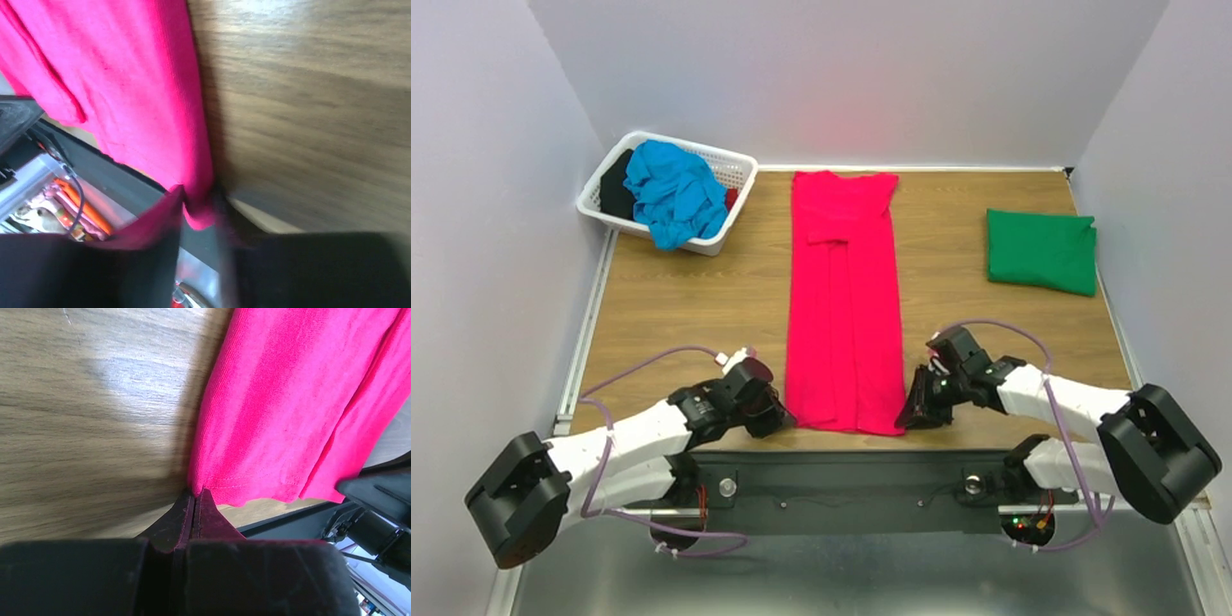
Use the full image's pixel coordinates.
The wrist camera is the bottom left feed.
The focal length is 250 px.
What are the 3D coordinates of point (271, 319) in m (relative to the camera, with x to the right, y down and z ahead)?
(0.028, -0.064, 0.109)

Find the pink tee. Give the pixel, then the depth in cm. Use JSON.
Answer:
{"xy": [289, 404], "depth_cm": 14.6}

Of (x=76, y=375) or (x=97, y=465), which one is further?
(x=97, y=465)

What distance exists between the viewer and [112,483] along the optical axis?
114 millimetres

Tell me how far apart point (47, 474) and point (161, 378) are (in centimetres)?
5.7

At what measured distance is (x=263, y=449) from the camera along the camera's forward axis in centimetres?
15.5

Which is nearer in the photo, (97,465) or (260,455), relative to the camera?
(97,465)

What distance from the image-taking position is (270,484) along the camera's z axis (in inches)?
7.30

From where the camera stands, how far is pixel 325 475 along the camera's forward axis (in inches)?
9.22

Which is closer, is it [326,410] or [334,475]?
[326,410]

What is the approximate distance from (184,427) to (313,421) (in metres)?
0.103

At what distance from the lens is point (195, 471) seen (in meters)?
0.130

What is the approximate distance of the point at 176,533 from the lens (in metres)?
0.082

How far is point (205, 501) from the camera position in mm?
118

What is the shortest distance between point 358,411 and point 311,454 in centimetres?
5.5

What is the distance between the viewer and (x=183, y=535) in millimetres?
80

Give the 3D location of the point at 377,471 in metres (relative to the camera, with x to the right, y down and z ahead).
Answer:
(0.183, 0.007, 0.268)

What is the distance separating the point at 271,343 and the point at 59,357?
88mm
